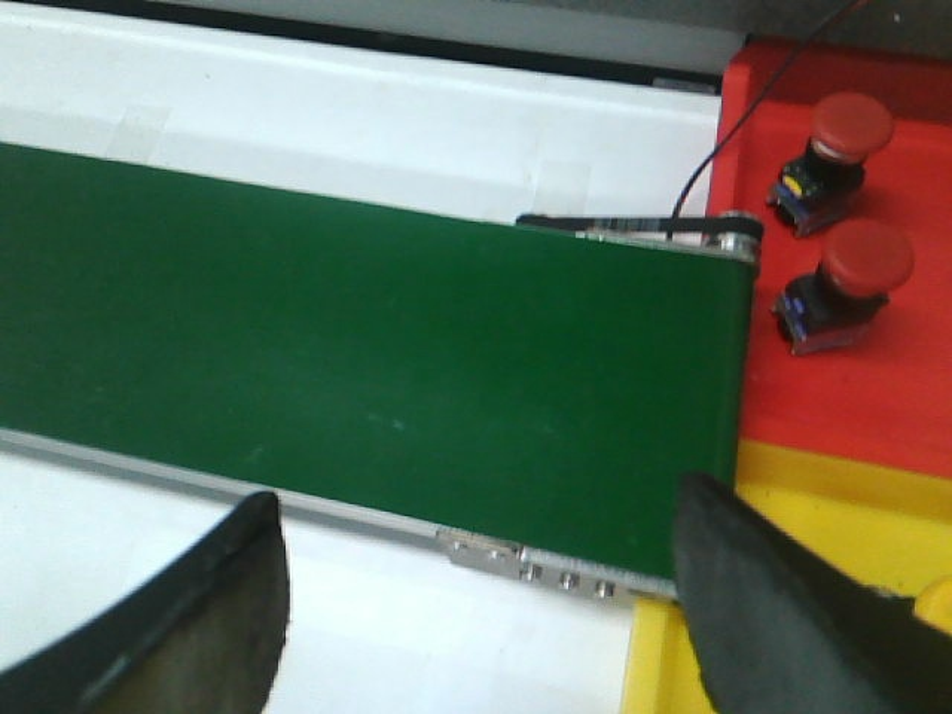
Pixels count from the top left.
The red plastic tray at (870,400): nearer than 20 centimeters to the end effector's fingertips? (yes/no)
no
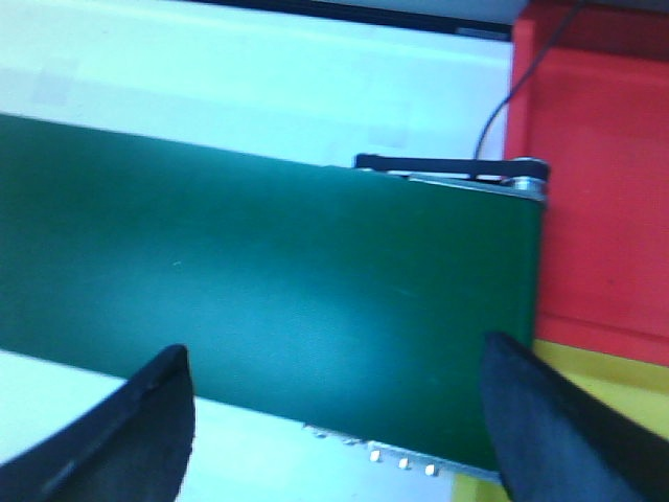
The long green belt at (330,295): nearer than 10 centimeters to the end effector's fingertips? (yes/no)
no
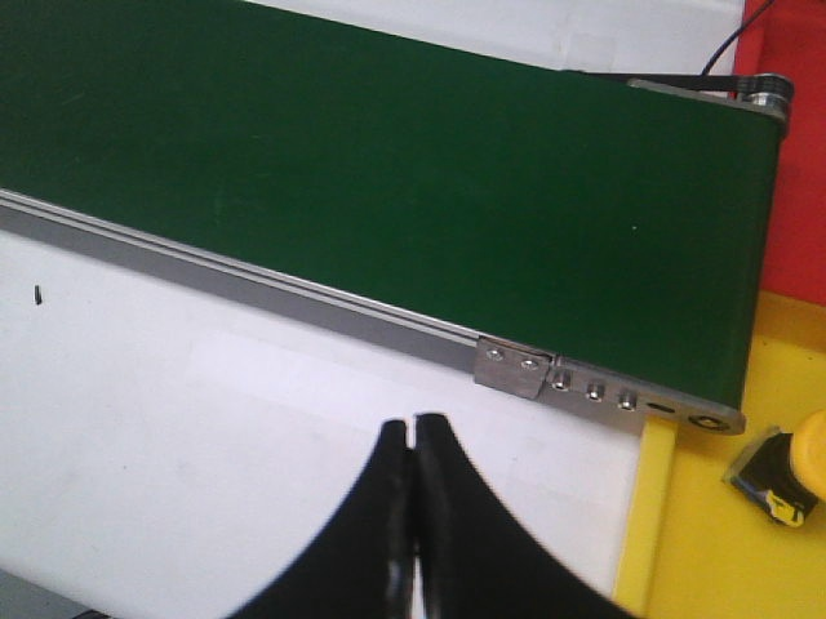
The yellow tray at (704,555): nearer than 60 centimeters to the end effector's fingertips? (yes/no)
yes
